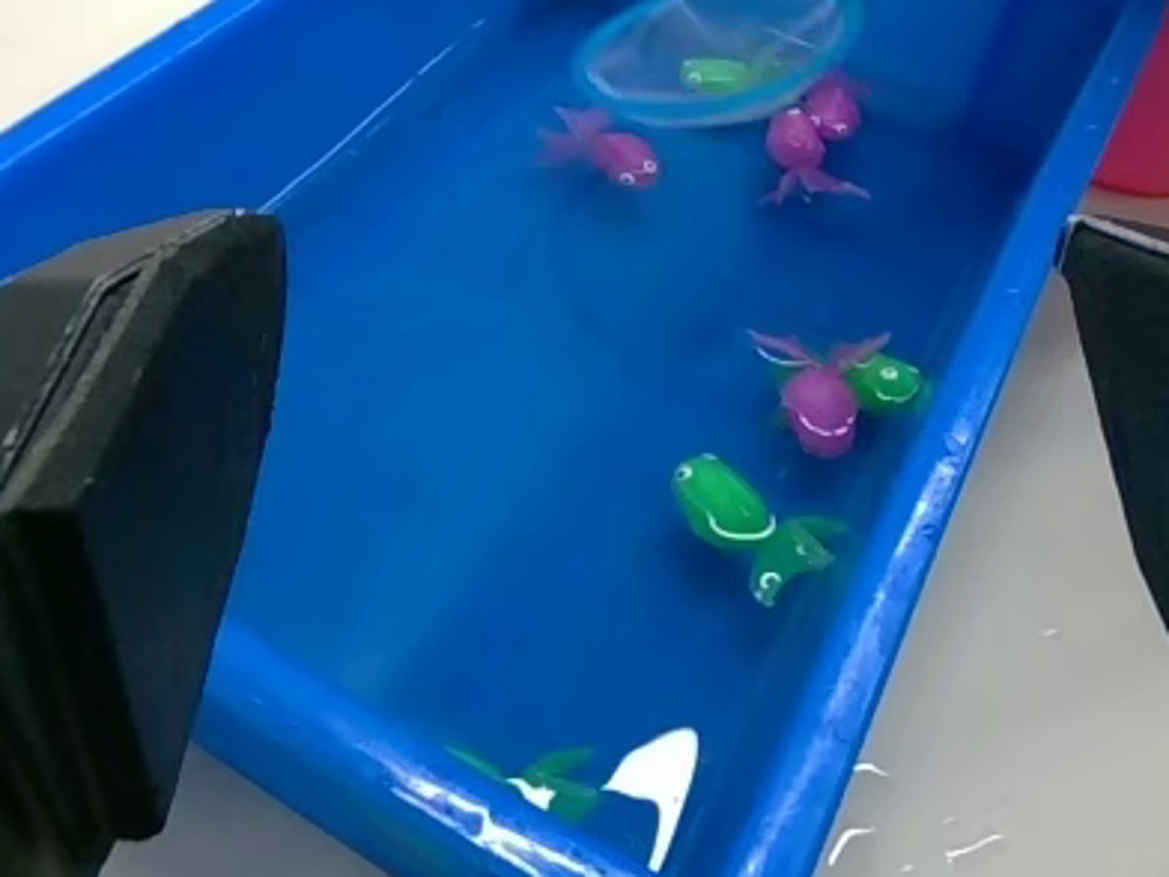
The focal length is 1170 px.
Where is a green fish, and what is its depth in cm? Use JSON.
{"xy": [726, 511], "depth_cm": 24.7}
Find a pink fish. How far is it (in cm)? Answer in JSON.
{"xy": [627, 162], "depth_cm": 34.0}
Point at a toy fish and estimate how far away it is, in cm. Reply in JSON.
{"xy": [794, 138], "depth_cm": 34.6}
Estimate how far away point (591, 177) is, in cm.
34.2
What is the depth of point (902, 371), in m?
0.278
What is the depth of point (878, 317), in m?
0.305
